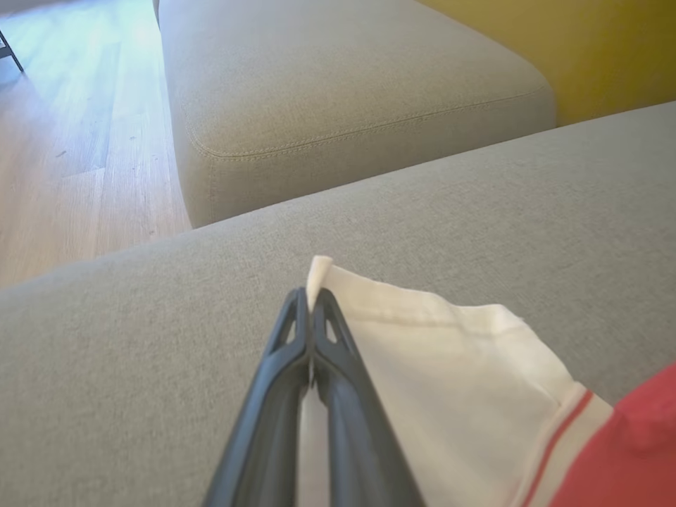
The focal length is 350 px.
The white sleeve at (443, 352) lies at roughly 144 millimeters from the camera.
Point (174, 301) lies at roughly 220 millimeters from the camera.
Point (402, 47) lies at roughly 548 millimeters from the camera.
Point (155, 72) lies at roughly 1449 millimeters from the camera.
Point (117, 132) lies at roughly 1123 millimeters from the camera.
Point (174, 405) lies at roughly 171 millimeters from the camera.
